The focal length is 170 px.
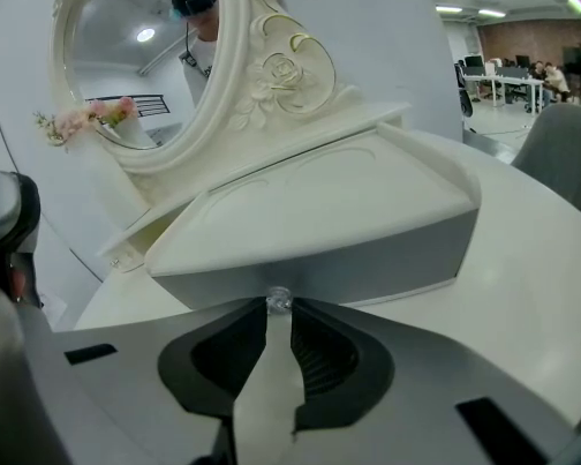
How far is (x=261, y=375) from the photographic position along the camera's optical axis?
108 mm

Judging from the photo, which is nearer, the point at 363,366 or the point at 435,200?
the point at 363,366

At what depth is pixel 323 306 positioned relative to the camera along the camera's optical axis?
0.094m

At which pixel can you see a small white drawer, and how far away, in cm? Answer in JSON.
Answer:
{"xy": [319, 220], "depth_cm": 9.8}

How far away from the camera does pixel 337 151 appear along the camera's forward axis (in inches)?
6.39

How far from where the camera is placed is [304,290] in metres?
0.120

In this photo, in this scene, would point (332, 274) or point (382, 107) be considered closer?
point (332, 274)

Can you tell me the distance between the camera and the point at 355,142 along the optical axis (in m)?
0.161

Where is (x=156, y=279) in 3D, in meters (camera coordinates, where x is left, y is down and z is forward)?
(0.125, 0.047, 0.136)

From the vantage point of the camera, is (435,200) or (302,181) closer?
(435,200)

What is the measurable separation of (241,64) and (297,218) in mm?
285

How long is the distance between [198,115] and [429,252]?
0.359m

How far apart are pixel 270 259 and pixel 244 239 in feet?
0.091

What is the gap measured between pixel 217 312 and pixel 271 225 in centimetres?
6.1

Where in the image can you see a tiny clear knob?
(279,299)

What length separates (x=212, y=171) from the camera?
312 millimetres

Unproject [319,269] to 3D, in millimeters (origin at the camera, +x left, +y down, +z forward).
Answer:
(-16, 21, 96)

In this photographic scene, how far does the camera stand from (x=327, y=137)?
0.173 metres

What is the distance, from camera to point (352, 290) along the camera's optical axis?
119mm
